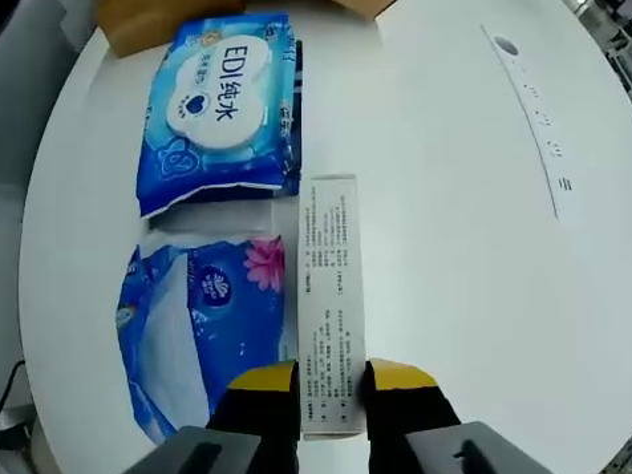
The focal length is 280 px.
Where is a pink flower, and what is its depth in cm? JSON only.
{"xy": [266, 256], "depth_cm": 14.8}
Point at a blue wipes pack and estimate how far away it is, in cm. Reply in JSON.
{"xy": [218, 134], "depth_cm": 15.9}
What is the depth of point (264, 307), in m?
0.139
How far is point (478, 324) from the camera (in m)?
0.190
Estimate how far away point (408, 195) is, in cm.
20.3
